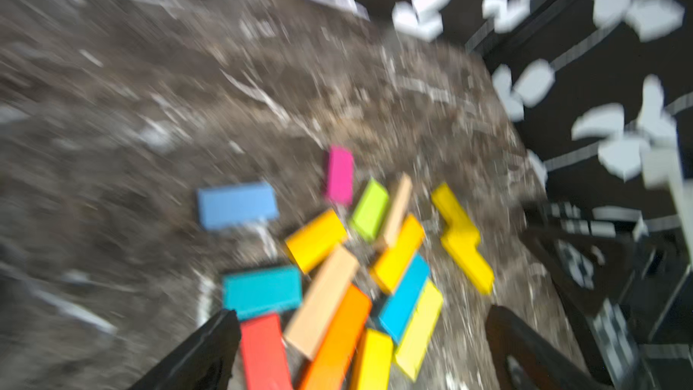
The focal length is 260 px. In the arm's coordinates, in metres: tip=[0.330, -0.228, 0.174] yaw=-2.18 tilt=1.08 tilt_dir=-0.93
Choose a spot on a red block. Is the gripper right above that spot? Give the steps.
Red block: at (262, 345)
Going straight down, the gripper lands at: (266, 325)
Error right in the picture ≈ 0.000 m
Error up in the picture ≈ -0.014 m
Picture right, in the arm's axes = (cos(yaw), sin(yaw)) = (cos(-2.18), sin(-2.18)) = (-0.572, -0.820)
Picture up, in the arm's axes = (-sin(yaw), cos(yaw)) = (0.820, -0.572)
Move = error right × picture right + error up × picture up = 0.000 × (-0.572, -0.820) + (-0.014) × (0.820, -0.572) = (-0.011, 0.008) m
New position = tip + move = (0.330, -0.228) + (-0.011, 0.008) = (0.319, -0.220) m
Distance to move = √((-0.011)² + 0.008²) = 0.014 m
Lined up (within 0.02 m)? 0.014 < 0.02, so yes
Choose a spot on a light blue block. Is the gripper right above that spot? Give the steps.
Light blue block: at (396, 312)
Going straight down, the gripper lands at: (266, 325)
Error right in the picture ≈ 0.131 m
Error up in the picture ≈ 0.011 m
Picture right, in the arm's axes = (cos(yaw), sin(yaw)) = (cos(-2.18), sin(-2.18)) = (-0.572, -0.820)
Picture up, in the arm's axes = (-sin(yaw), cos(yaw)) = (0.820, -0.572)
Move = error right × picture right + error up × picture up = 0.131 × (-0.572, -0.820) + 0.011 × (0.820, -0.572) = (-0.066, -0.114) m
New position = tip + move = (0.330, -0.228) + (-0.066, -0.114) = (0.264, -0.342) m
Distance to move = √((-0.066)² + (-0.114)²) = 0.132 m
Lined up (within 0.02 m)? 0.132 ≥ 0.02, so no
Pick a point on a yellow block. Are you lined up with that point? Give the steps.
Yellow block: at (419, 329)
Going straight down, the gripper lands at: (266, 325)
Error right in the picture ≈ 0.162 m
Error up in the picture ≈ -0.004 m
Picture right, in the arm's axes = (cos(yaw), sin(yaw)) = (cos(-2.18), sin(-2.18)) = (-0.572, -0.820)
Picture up, in the arm's axes = (-sin(yaw), cos(yaw)) = (0.820, -0.572)
Move = error right × picture right + error up × picture up = 0.162 × (-0.572, -0.820) + (-0.004) × (0.820, -0.572) = (-0.096, -0.131) m
New position = tip + move = (0.330, -0.228) + (-0.096, -0.131) = (0.234, -0.359) m
Distance to move = √((-0.096)² + (-0.131)²) = 0.162 m
Lined up (within 0.02 m)? 0.162 ≥ 0.02, so no
